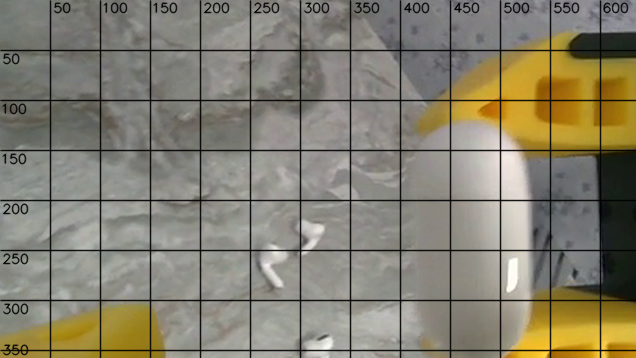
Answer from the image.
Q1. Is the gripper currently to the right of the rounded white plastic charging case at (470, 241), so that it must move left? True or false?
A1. false

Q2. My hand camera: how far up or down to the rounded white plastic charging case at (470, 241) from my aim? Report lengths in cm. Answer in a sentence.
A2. Measured in the wrist cam image, the rounded white plastic charging case at (470, 241)'s vertical distance from the end effector's aim line is 0.3 centimeters up.

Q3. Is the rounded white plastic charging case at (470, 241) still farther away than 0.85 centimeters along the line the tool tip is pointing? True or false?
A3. true

